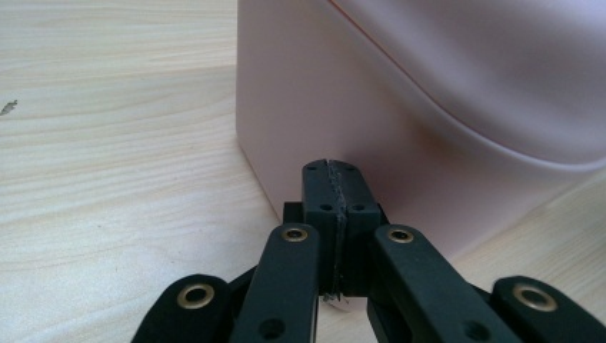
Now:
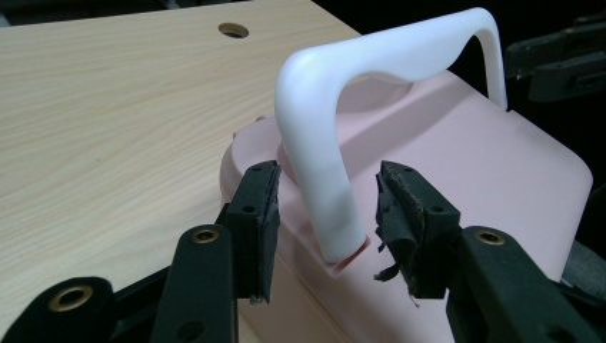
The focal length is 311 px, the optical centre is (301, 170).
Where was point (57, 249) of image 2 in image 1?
[210, 181]
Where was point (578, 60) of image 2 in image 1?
out of view
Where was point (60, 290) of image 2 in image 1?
on the gripper
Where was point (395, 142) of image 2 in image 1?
out of view
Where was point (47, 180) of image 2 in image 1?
[208, 109]
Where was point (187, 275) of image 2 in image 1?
on the gripper
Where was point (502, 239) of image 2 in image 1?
on the gripper
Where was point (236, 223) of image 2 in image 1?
on the gripper
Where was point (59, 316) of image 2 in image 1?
on the gripper
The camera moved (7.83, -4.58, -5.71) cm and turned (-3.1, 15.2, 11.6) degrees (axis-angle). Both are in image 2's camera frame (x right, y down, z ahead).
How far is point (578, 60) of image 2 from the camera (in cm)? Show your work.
Match in image 1: out of view, so can't triangulate
Estimated depth ≈ 19.5 cm
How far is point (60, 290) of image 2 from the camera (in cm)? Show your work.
Match in image 1: it moves with the camera, so can't triangulate
Estimated depth ≈ 5.8 cm
